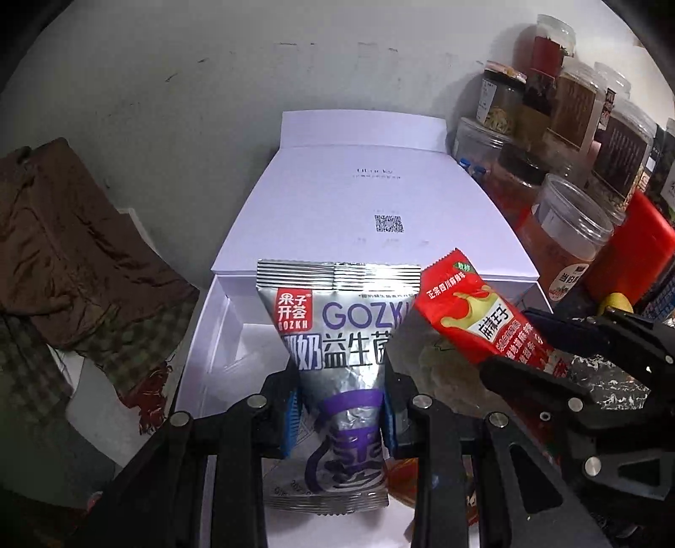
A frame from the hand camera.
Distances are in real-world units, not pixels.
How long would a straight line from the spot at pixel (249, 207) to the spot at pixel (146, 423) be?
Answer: 47.2 cm
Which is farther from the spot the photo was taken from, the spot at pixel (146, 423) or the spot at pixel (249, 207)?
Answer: the spot at pixel (146, 423)
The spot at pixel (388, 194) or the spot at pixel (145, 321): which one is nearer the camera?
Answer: the spot at pixel (388, 194)
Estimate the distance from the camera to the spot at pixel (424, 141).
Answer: 28.7 cm
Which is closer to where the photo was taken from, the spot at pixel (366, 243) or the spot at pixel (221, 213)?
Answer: the spot at pixel (366, 243)
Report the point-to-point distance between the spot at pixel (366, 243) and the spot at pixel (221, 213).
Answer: 41.6 cm
